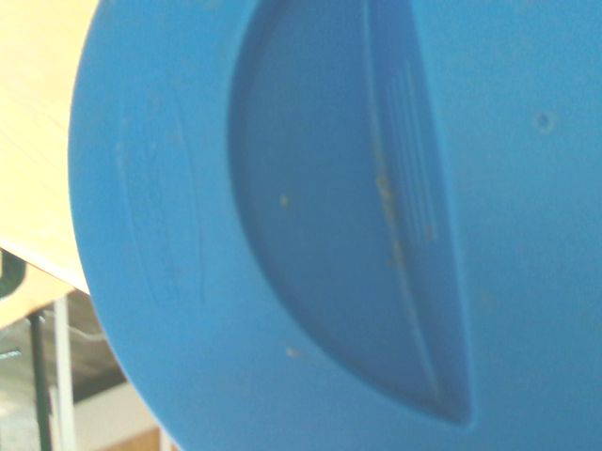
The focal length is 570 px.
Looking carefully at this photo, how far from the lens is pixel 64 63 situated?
349mm

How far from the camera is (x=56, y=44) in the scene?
1.115 feet

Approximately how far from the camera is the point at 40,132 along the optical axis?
0.383 metres

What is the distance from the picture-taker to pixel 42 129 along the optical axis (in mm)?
381

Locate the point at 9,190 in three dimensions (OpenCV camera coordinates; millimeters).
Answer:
(-212, -22, 417)

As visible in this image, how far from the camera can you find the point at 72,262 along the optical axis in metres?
0.492

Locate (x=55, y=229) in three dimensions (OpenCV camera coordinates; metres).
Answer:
(-0.198, 0.007, 0.461)

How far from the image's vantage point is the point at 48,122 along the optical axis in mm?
377

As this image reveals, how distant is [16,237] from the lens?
45.6cm

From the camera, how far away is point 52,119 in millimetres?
376

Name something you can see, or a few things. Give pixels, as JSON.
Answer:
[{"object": "blue lid", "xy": [310, 216]}]
